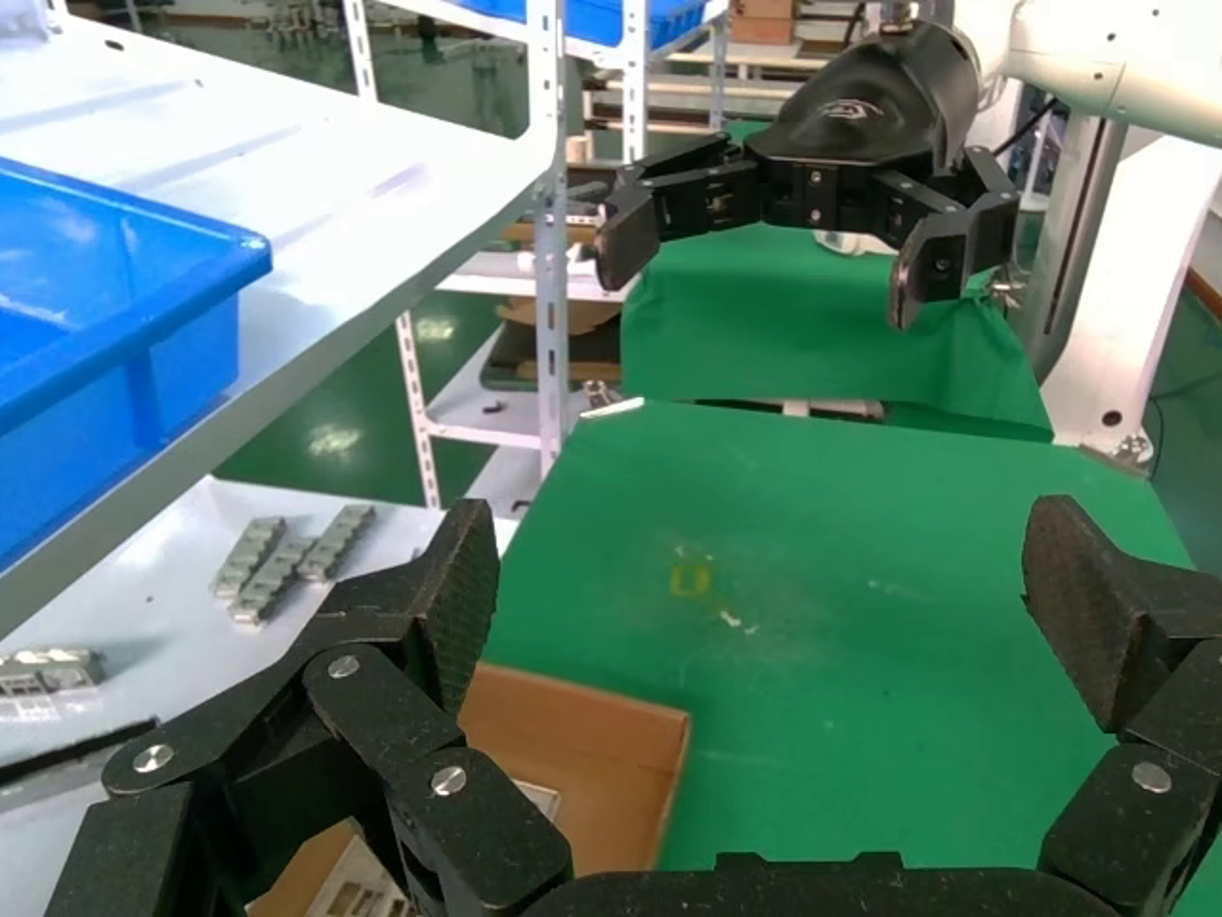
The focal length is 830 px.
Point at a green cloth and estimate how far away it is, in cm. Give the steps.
Location: (751, 323)
Endpoints: (626, 303), (1017, 345)
Size in pixels = sqrt((1017 - 626)^2 + (345 - 303)^2) = 393 px
Real size ≈ 64.4 cm
Depth = focal length * real size / size in pixels = 830 * 64.4 / 393 = 136.0 cm
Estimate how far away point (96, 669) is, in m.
0.73
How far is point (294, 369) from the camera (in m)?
0.40
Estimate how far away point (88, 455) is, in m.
0.30
